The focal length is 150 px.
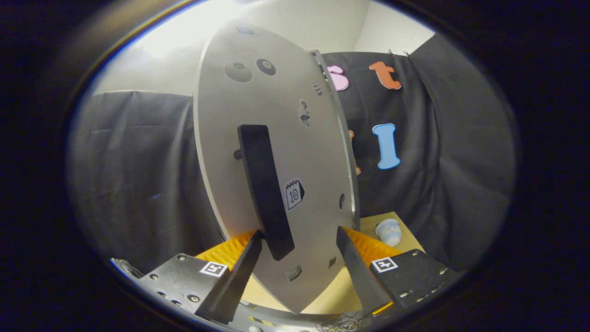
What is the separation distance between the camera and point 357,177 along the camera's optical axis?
2.962ft

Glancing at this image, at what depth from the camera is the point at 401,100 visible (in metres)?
0.711

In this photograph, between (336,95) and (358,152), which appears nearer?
(336,95)

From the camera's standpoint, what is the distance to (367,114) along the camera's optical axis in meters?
0.790

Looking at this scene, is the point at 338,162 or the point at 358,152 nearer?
the point at 338,162

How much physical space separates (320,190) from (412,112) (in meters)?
0.970

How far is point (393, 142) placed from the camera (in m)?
0.798

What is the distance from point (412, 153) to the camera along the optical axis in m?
0.784

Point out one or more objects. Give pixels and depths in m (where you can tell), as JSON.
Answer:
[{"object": "worktop", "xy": [408, 240], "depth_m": 0.514}, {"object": "swung-out cabinet door", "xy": [221, 151]}]

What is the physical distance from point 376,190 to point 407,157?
32.8 cm

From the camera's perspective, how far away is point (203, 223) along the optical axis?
0.944m

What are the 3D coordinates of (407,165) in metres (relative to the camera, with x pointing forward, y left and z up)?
(0.812, -0.716, 0.051)

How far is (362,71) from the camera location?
711 mm

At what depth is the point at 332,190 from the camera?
1.043 feet

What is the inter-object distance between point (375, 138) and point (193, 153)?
1280 mm

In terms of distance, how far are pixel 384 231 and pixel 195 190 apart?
1262 millimetres

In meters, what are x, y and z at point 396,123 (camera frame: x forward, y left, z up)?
(0.763, -0.619, 0.353)

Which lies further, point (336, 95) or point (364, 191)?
point (364, 191)
